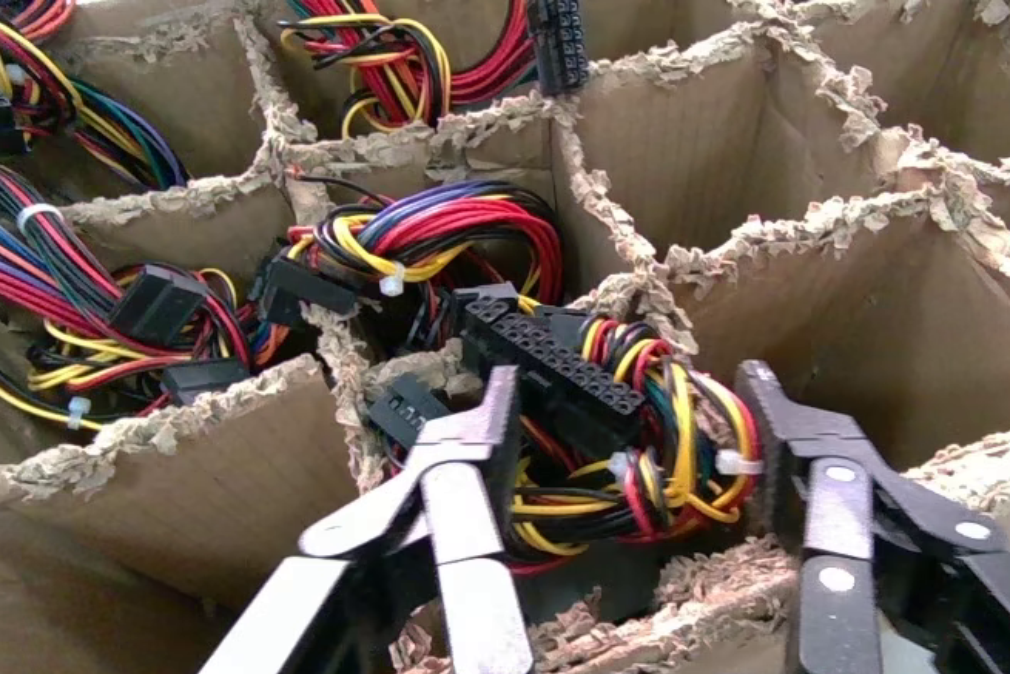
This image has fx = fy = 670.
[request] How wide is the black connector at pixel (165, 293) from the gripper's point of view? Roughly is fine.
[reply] It measures about 2 cm.
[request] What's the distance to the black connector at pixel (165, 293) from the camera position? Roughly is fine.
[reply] The camera is 18 cm from the black connector at pixel (165, 293).
